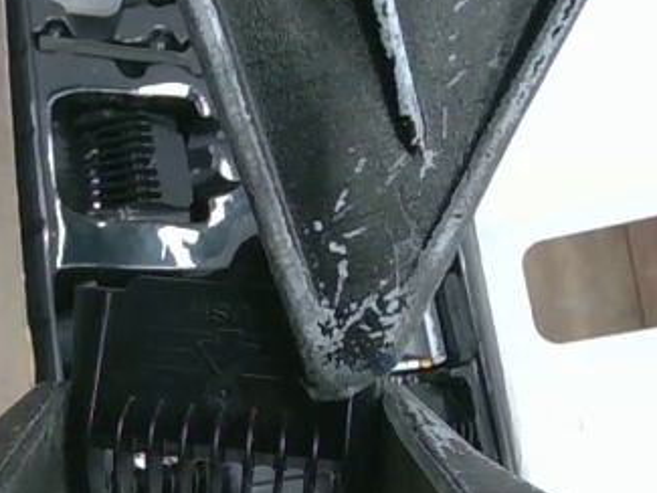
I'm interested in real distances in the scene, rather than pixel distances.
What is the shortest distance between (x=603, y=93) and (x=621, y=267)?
0.249 ft

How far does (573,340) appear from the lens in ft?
1.234

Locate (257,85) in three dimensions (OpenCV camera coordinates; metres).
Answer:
(-0.009, -0.020, 0.111)

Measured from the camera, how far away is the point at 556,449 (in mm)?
369

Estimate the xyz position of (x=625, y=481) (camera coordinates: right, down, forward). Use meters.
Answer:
(0.116, 0.093, 0.358)

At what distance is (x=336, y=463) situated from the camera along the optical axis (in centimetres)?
12.8

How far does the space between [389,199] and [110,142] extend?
234 millimetres

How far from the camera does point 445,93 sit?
0.379ft

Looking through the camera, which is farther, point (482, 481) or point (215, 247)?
point (215, 247)

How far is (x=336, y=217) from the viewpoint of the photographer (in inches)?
4.58

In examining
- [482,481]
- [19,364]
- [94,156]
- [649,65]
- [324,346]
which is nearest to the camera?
[482,481]

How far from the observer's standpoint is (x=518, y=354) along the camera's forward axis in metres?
0.383

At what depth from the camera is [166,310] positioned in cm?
13.1

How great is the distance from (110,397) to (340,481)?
0.036 m

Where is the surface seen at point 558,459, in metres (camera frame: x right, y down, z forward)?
(0.093, 0.087, 0.369)

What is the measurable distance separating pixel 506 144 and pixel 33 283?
213 mm

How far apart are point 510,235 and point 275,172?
0.292 meters

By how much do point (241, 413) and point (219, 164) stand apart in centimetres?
23.2

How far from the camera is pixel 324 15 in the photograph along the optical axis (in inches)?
4.40

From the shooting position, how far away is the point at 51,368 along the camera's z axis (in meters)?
0.284

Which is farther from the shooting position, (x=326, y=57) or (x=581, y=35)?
(x=581, y=35)

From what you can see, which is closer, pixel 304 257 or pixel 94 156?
pixel 304 257

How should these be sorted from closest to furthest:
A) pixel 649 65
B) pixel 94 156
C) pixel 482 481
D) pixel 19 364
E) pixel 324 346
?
1. pixel 482 481
2. pixel 324 346
3. pixel 19 364
4. pixel 94 156
5. pixel 649 65
